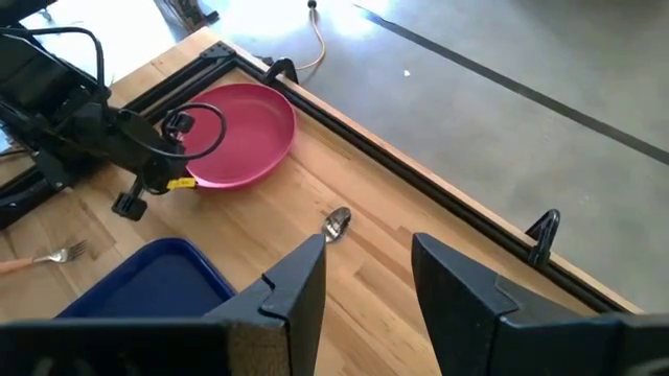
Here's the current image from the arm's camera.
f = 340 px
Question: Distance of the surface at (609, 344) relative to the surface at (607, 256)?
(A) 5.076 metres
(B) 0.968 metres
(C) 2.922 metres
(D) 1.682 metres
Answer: D

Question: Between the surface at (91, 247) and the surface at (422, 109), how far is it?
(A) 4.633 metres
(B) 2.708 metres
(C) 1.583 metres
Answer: C

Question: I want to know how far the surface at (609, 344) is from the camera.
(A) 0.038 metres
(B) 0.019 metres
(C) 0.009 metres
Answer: A

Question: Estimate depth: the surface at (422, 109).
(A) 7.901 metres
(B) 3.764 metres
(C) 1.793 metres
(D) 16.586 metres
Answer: C

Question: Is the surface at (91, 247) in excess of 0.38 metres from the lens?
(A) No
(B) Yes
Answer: B

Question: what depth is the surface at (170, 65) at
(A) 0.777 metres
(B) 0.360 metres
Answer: A

